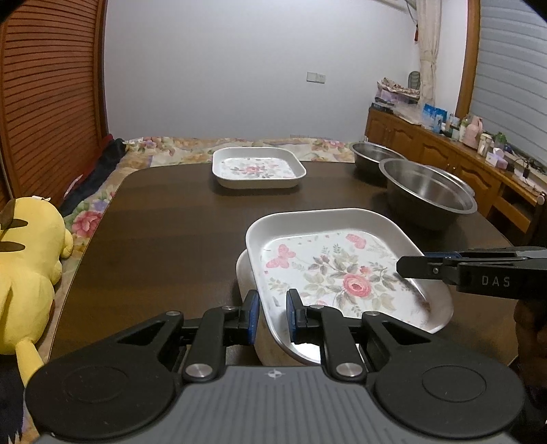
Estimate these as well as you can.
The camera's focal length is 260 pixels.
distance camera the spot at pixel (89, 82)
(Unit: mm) 786 millimeters
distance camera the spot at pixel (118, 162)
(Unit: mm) 1004 millimeters
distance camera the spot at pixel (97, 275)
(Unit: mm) 218 millimeters
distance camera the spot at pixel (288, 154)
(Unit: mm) 481 millimeters
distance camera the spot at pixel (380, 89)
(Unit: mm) 2018 millimeters
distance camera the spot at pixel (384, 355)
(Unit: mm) 67 millimeters
